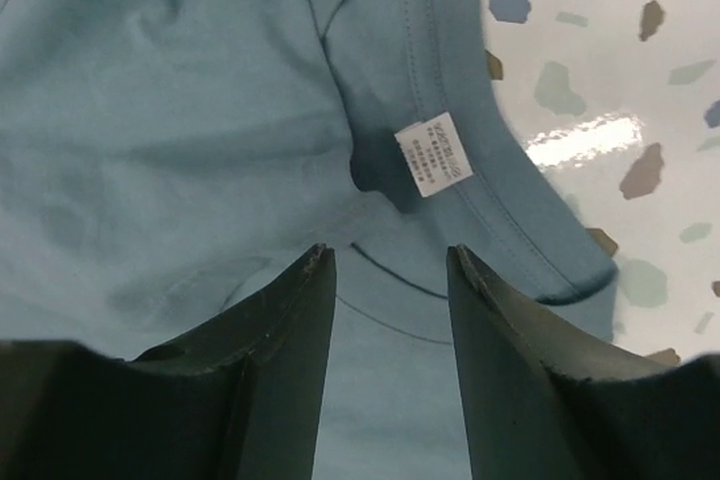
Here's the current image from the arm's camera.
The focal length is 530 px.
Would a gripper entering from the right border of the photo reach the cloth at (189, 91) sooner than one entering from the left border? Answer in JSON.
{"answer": "no"}

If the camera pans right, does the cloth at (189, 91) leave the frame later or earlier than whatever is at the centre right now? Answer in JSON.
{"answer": "earlier"}

